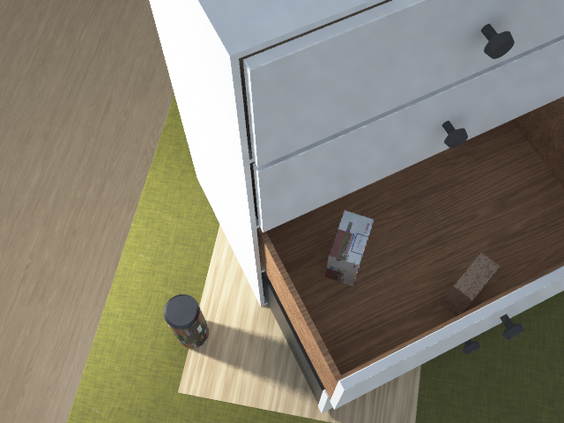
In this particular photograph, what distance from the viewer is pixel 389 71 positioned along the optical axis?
1.910ft

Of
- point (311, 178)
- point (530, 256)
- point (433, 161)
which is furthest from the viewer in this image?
point (433, 161)

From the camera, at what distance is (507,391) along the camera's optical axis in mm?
1019

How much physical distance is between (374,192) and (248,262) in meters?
0.22

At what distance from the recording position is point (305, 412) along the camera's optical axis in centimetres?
100.6

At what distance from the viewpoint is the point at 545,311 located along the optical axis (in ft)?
3.52

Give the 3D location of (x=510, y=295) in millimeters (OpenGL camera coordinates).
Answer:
(267, -98, -747)

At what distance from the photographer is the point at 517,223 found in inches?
37.44

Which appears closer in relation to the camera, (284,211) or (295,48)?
(295,48)

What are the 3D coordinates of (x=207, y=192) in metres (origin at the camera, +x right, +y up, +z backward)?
(-0.129, 0.033, -1.112)

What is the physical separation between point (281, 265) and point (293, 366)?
30.4cm

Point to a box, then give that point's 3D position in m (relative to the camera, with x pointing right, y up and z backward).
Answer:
[470,285], at (0.243, -0.095, -0.826)

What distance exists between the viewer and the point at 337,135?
2.131ft

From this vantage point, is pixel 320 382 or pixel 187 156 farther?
pixel 187 156

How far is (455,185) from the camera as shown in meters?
0.98

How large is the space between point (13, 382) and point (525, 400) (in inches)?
56.27

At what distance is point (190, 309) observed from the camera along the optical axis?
93.9 centimetres

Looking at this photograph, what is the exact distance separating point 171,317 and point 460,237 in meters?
0.44
